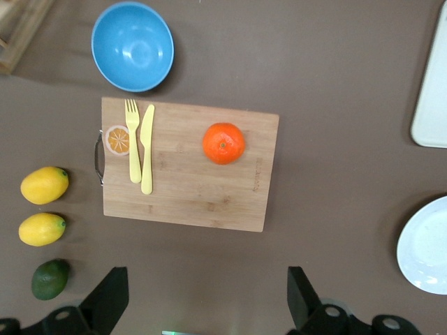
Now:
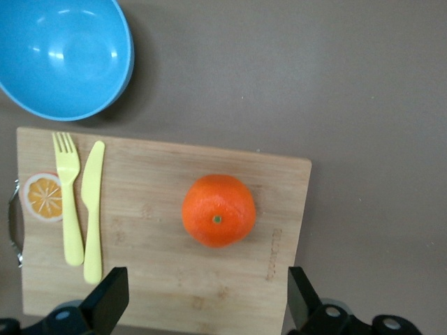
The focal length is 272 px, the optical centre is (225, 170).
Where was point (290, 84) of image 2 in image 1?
[265, 68]
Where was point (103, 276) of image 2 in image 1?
[152, 190]
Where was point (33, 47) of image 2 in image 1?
[115, 48]
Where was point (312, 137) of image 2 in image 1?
[280, 101]
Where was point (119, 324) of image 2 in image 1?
[162, 221]
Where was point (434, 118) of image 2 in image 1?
[355, 88]
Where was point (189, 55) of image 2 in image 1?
[204, 51]
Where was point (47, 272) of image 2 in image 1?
[118, 188]
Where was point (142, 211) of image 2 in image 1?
[177, 147]
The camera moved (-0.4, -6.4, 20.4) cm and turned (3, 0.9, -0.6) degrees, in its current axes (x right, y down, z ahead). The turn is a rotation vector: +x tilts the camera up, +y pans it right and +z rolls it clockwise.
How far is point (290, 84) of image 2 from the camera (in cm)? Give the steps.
Same point in image 1: (265, 68)
Lens distortion: small
Without the rotation = (265, 68) rotated by (-3, -0.9, 0.6) degrees = (261, 85)
Disparity in x = 261 - 290 = -29 px
Pixels from centre = 261 - 225 = 36 px
Depth = (focal length * move right - pixels from centre * move ahead) / disparity = (272 * (-0.4) - 36 * 20.4) / (-29) = (-108.8 - 734.4) / (-29) = -843.2 / (-29) = 29.1 cm
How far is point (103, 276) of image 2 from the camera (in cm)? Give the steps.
Same point in image 1: (152, 190)
Lens distortion: small
Without the rotation = (152, 190) rotated by (-3, -0.9, 0.6) degrees = (147, 204)
Disparity in y = 204 - 276 = -72 px
Pixels from centre = 204 - 170 = 34 px
Depth = (focal length * move down - pixels from centre * move ahead) / disparity = (272 * (-6.4) - 34 * 20.4) / (-72) = (-1740.8 - 693.6) / (-72) = -2434.4 / (-72) = 33.8 cm
